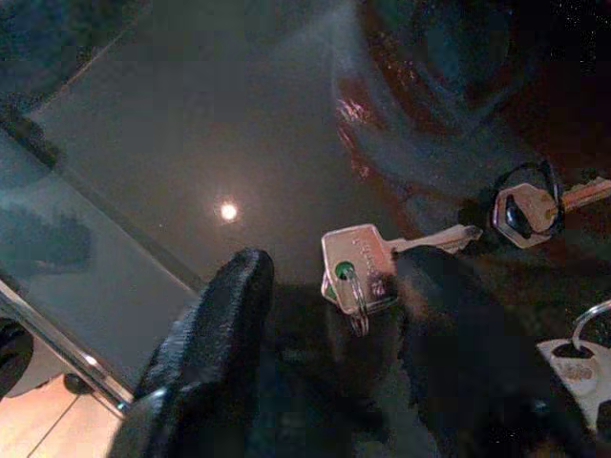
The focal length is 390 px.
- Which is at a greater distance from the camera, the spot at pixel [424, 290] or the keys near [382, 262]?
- The keys near [382, 262], it's more distant.
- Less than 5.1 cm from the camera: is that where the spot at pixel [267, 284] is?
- No.
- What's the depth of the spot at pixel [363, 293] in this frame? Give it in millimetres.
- It's 104 mm away.
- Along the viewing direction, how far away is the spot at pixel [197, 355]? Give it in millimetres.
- Estimated at 65 mm.
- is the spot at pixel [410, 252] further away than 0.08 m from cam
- Yes.
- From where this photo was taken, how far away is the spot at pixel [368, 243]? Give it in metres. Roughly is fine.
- I'd say 0.12 m.
